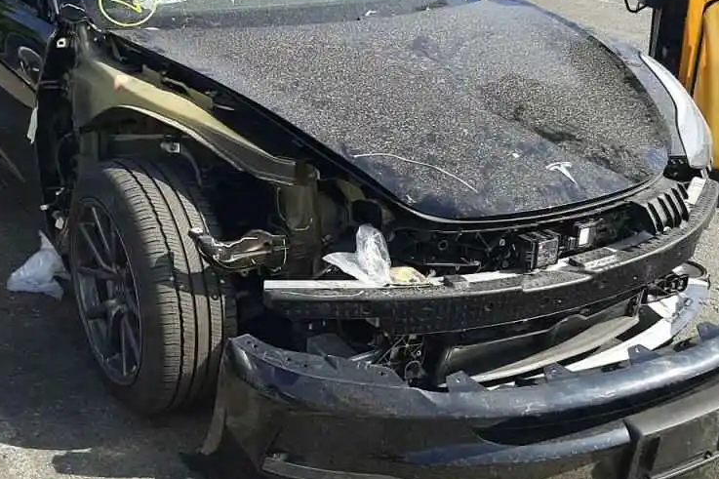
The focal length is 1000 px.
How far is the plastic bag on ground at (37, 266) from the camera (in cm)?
386.1
